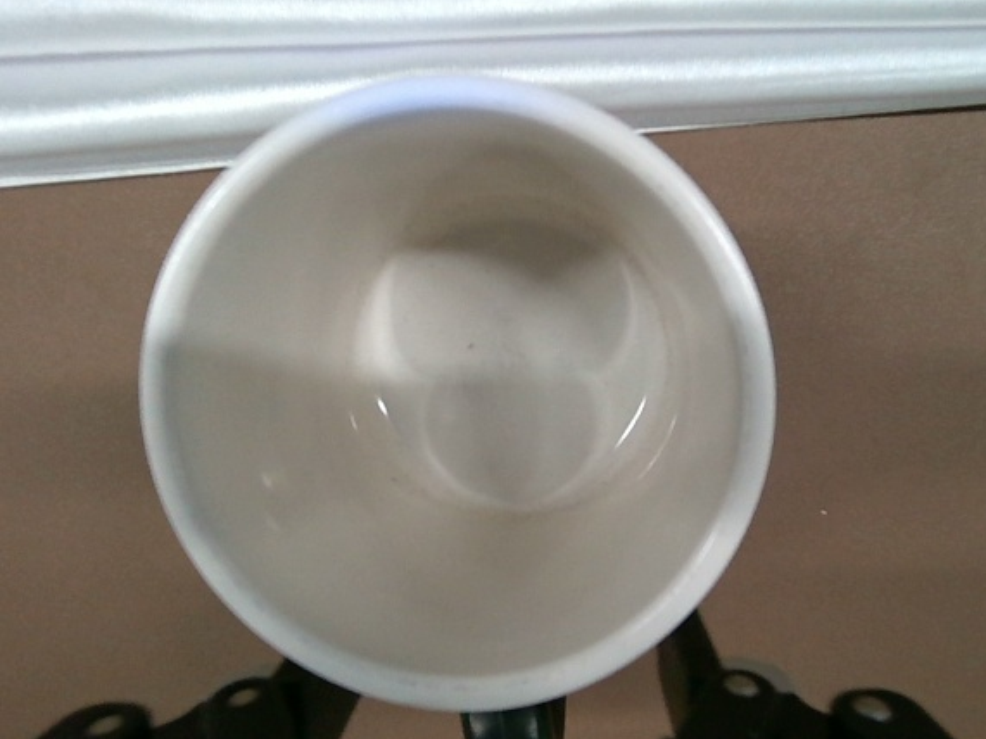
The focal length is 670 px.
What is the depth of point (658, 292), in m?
0.156
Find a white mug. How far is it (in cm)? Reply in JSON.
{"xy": [458, 373], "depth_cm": 17.2}
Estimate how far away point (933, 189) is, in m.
0.168
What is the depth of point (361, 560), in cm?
11.8
